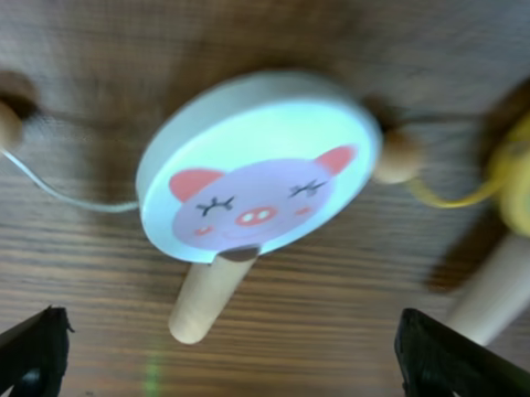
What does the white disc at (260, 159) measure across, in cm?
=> 4.5 cm
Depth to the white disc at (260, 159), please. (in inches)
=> 2.4 in
